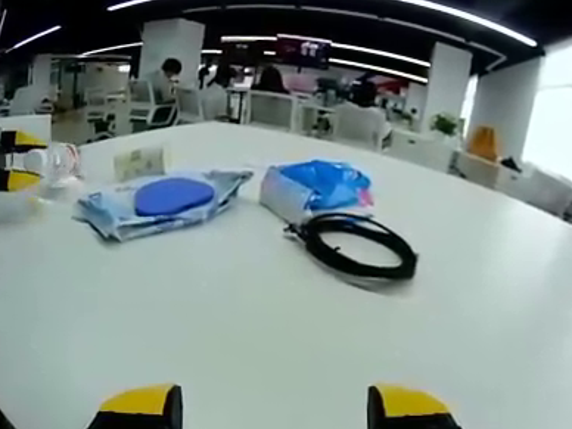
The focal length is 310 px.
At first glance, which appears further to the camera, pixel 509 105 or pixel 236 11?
pixel 236 11

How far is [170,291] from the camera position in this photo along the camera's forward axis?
232 mm

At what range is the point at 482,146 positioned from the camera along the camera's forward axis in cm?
298.4

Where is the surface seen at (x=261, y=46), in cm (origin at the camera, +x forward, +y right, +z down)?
(362.3, -27.9, -219.3)

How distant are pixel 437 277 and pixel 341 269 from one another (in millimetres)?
124

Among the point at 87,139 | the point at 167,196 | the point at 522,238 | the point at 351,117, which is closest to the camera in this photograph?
the point at 167,196

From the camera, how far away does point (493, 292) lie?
0.31 metres

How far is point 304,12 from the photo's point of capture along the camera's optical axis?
17.580 ft

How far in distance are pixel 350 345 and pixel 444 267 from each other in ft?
0.68

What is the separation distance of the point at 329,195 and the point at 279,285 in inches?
6.35

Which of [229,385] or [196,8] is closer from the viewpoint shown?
[229,385]

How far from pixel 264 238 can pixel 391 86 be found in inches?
250.98

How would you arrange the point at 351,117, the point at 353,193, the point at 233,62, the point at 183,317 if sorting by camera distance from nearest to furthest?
the point at 183,317 → the point at 353,193 → the point at 351,117 → the point at 233,62

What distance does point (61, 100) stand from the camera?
4572 millimetres

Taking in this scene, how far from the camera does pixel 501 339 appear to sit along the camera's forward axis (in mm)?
229

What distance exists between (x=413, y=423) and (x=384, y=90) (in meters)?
6.55

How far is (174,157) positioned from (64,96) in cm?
607.8

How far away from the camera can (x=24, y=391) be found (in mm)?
112

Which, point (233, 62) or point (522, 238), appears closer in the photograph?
point (522, 238)

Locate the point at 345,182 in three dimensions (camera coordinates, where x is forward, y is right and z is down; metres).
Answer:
(0.409, 0.079, -0.044)

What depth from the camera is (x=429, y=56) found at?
17.466 ft

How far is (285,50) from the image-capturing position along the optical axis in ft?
11.12

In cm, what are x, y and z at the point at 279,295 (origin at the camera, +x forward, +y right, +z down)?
(25.2, -0.5, 6.7)
